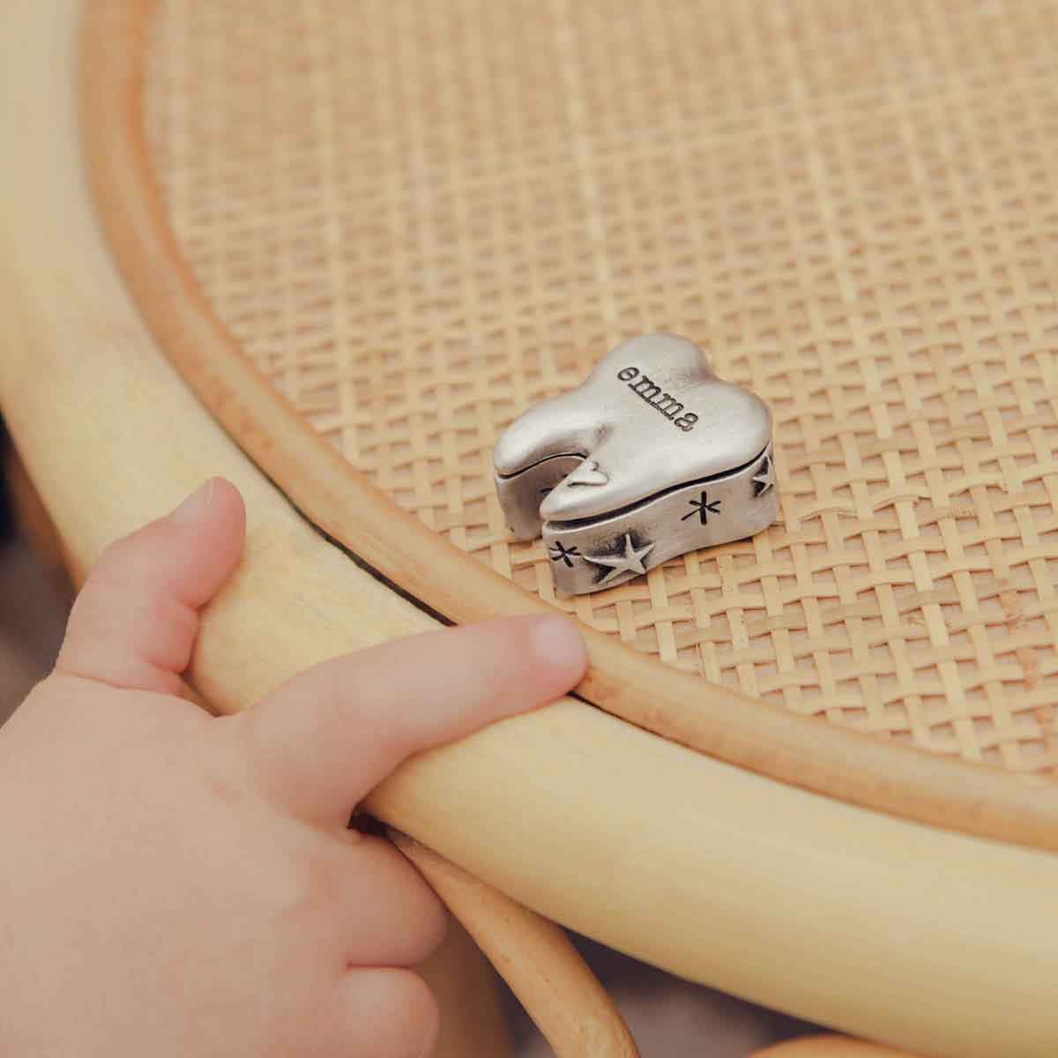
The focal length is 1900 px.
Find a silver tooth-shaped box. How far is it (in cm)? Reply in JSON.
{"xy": [637, 465], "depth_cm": 21.3}
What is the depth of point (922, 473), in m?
0.223
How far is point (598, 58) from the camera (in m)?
0.274
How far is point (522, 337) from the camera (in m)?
0.245
